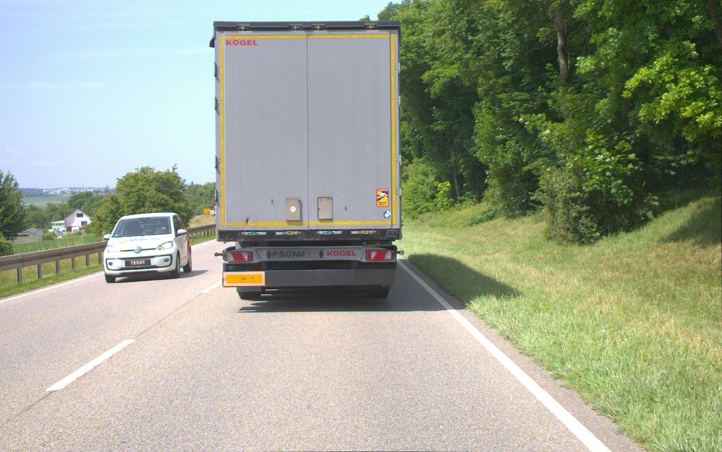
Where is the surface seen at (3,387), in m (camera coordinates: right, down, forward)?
(-3.06, 1.41, 11.10)

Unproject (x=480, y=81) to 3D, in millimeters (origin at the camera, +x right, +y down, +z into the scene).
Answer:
(6297, -7153, 66440)

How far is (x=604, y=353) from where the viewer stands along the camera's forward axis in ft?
39.3

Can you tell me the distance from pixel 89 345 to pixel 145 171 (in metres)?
57.3

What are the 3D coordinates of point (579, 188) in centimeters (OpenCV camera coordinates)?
(620, -92, 3617)

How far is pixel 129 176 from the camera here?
70.8 m

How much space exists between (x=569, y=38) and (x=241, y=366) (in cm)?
2981

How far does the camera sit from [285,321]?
1671 cm

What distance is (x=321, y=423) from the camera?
29.5ft

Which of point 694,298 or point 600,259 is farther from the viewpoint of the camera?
point 600,259

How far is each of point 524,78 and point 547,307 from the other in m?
33.7

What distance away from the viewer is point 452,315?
57.2 ft

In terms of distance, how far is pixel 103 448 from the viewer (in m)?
8.02

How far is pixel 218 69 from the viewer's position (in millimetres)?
16960

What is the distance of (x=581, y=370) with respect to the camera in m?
11.2

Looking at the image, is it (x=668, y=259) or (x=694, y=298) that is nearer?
(x=694, y=298)

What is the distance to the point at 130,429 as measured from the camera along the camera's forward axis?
28.6ft

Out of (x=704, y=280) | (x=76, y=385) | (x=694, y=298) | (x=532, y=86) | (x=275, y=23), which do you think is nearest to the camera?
(x=76, y=385)

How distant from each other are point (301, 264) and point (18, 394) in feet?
26.1

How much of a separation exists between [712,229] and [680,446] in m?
24.0

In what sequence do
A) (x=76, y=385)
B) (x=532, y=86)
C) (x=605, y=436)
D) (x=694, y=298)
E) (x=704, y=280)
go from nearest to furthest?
1. (x=605, y=436)
2. (x=76, y=385)
3. (x=694, y=298)
4. (x=704, y=280)
5. (x=532, y=86)

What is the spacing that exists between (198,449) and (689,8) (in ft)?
66.8

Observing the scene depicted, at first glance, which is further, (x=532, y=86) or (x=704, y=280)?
(x=532, y=86)
